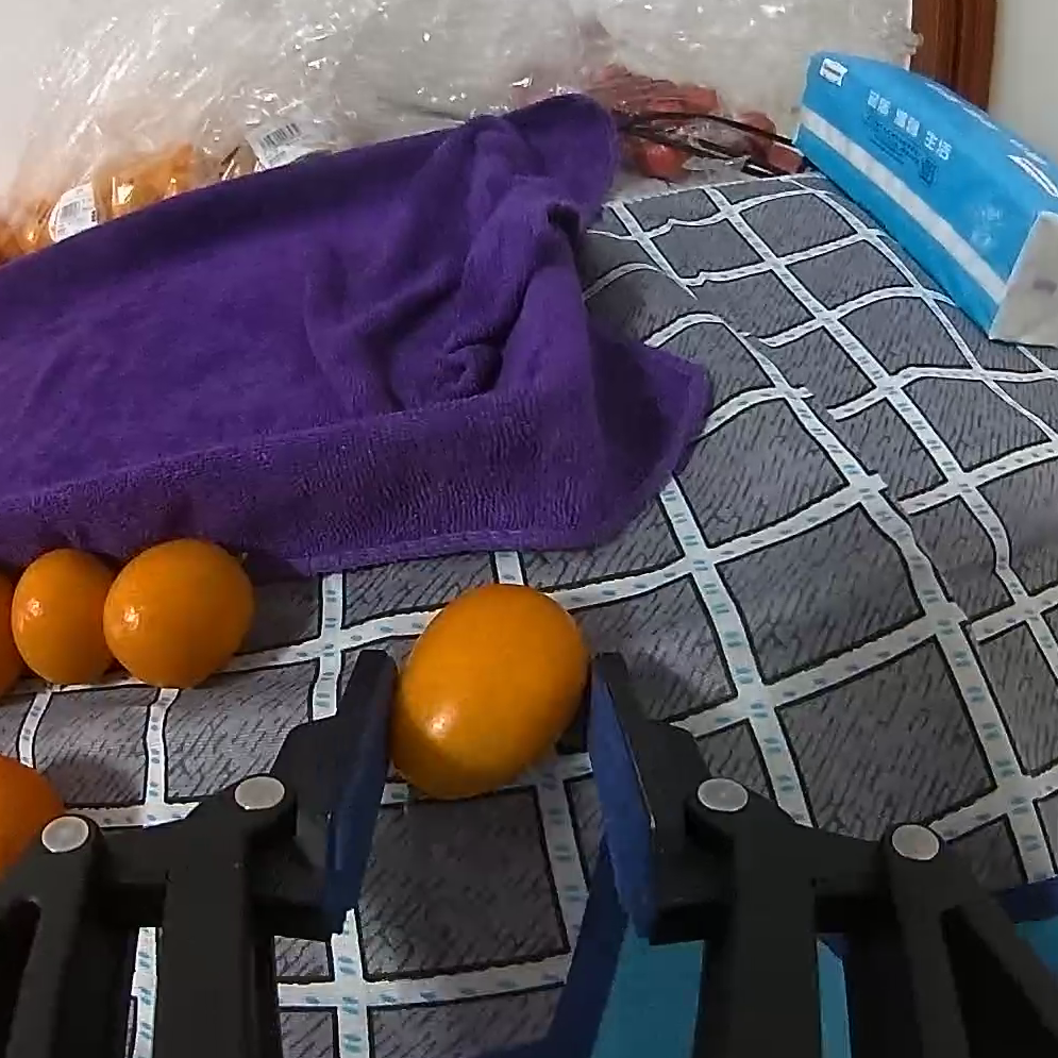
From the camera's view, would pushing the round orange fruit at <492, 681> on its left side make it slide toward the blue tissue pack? yes
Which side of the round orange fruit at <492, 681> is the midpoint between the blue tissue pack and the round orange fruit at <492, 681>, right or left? right
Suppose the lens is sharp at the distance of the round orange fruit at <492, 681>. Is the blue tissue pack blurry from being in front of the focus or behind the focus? behind the focus
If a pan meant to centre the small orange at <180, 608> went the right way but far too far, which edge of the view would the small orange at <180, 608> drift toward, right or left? right
